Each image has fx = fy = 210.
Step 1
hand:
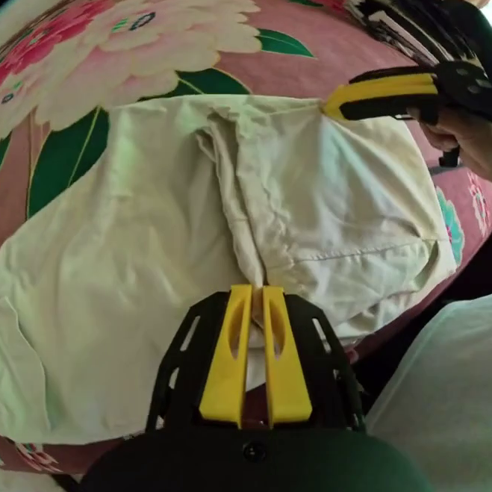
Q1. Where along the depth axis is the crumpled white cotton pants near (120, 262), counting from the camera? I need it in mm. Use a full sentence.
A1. From the viewpoint of this photo, the crumpled white cotton pants near (120, 262) are 148 mm away.

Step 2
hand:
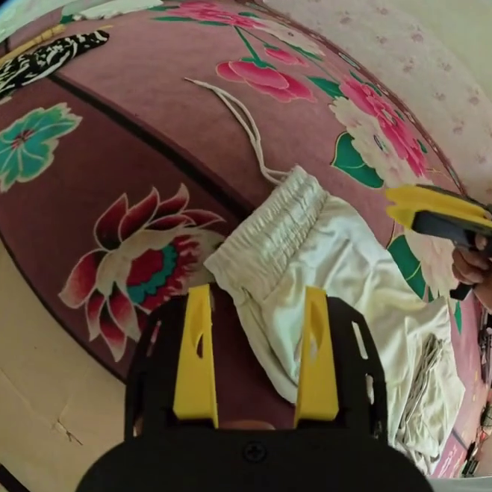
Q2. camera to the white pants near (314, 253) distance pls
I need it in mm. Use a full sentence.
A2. The estimated depth of the white pants near (314, 253) from the camera is 206 mm.

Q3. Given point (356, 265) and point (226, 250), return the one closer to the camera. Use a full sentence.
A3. Point (356, 265) and point (226, 250) differ in depth, and the closer of them is point (226, 250).

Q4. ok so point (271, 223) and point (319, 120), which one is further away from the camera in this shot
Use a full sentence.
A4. Out of point (271, 223) and point (319, 120), the one further from the camera is point (319, 120).

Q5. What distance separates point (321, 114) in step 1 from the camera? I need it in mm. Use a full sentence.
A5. The distance between the lens and point (321, 114) in step 1 is 172 mm.

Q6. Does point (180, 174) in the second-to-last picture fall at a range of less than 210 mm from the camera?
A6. yep

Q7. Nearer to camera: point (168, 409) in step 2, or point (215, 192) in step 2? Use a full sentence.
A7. Of point (168, 409) in step 2 and point (215, 192) in step 2, nearest the camera position is point (168, 409) in step 2.

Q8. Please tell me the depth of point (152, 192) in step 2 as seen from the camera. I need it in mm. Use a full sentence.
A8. Point (152, 192) in step 2 lies at roughly 211 mm from the camera.

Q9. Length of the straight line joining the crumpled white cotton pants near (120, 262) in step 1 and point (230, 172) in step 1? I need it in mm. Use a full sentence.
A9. Between the crumpled white cotton pants near (120, 262) in step 1 and point (230, 172) in step 1, the distance is 107 mm.

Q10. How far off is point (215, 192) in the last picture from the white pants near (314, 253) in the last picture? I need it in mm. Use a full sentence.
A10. Taking depth into account, the white pants near (314, 253) in the last picture and point (215, 192) in the last picture are 127 mm apart.

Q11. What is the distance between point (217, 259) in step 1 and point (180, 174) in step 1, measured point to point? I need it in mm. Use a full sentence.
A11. The 3D distance between point (217, 259) in step 1 and point (180, 174) in step 1 comes to 74 mm.

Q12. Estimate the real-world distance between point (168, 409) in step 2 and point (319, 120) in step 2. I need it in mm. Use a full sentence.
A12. Going straight from point (168, 409) in step 2 to point (319, 120) in step 2 covers 496 mm.

